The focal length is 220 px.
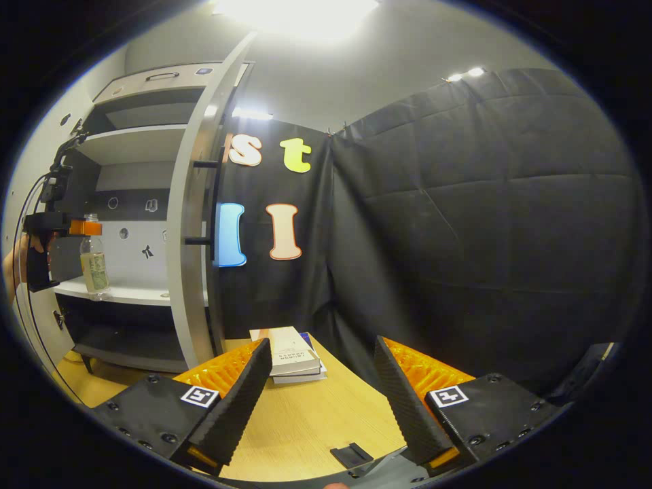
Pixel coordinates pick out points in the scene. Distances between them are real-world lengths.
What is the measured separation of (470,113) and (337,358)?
1.456m

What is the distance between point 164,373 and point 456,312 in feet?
3.329

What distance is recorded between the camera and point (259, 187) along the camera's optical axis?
978 mm

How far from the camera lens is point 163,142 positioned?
16.48 inches

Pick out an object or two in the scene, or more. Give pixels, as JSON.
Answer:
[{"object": "wooden table", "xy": [302, 424]}]

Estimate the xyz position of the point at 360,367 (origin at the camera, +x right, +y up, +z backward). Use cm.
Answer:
(17.5, -68.8, -89.5)

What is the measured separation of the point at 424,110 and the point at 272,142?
2.676ft

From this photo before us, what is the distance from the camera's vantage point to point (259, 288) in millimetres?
924

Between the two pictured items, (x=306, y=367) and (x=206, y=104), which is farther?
(x=306, y=367)

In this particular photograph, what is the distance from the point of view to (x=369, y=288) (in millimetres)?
951

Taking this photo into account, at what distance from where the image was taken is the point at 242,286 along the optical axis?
87.1 cm

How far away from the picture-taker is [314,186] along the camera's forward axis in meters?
1.201

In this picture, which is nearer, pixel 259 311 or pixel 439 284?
pixel 439 284

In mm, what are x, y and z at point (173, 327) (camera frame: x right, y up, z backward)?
(-505, -307, -535)

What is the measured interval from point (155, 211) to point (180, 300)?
61.0 centimetres

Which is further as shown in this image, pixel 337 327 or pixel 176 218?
pixel 337 327

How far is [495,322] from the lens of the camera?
51.6 centimetres

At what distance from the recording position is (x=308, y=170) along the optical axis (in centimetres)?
118.4
